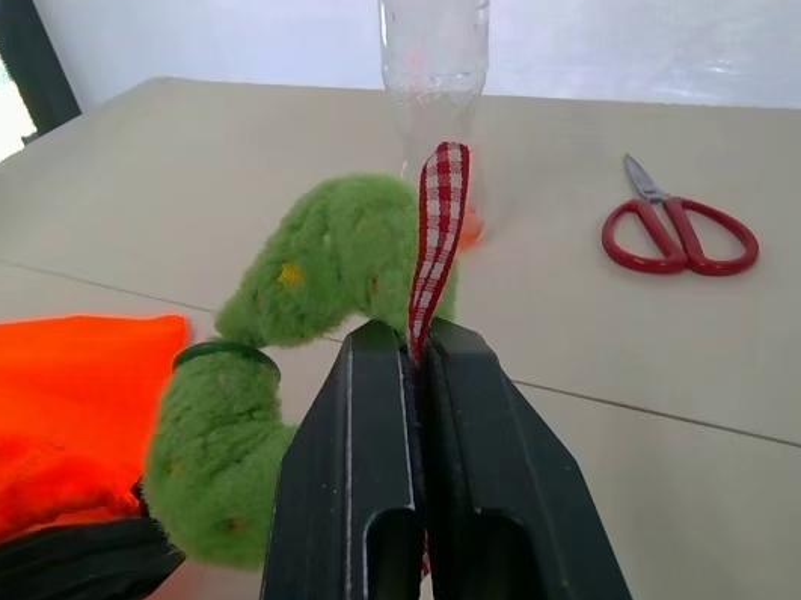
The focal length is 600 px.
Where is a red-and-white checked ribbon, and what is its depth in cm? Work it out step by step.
Position in the image: (442, 186)
Edges: (432, 318), (447, 142)
Apparent size = √((447 − 432)² + (318 − 142)²) = 177 px
True size ≈ 3.2 cm
Distance = focal length × true size / apparent size = 600 × 3.2 / 177 = 10.8 cm
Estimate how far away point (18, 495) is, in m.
0.26
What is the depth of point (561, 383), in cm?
30.7
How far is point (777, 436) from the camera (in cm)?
26.3
